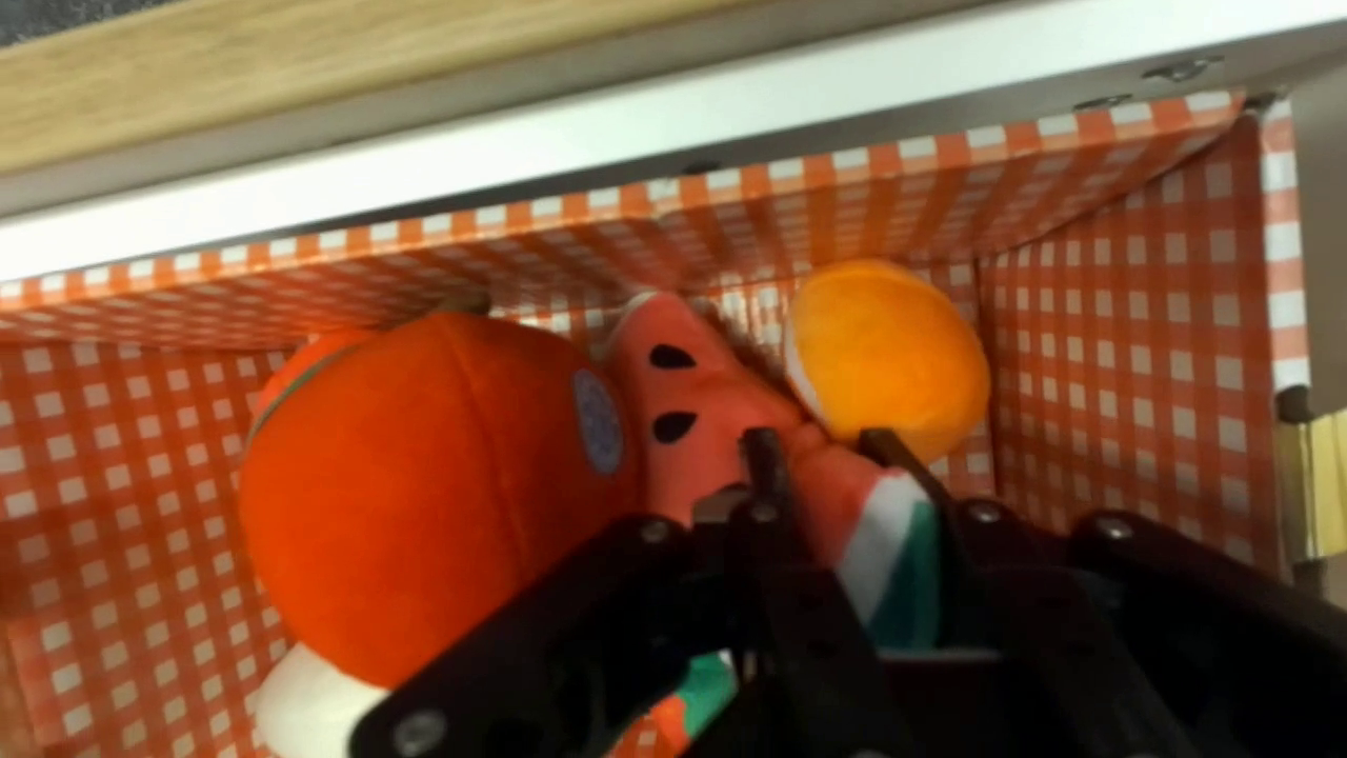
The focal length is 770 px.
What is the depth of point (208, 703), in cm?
21.2
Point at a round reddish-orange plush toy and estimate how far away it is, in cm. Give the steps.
Location: (886, 361)
Opposite edges: (809, 277), (959, 442)
Size in pixels = sqrt((959 - 809)^2 + (442 - 277)^2) = 223 px
Physical size: about 5.2 cm
Depth = focal length * physical size / size in pixels = 770 * 5.2 / 223 = 18.0 cm
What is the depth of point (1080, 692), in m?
0.08
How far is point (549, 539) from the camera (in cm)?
14.2
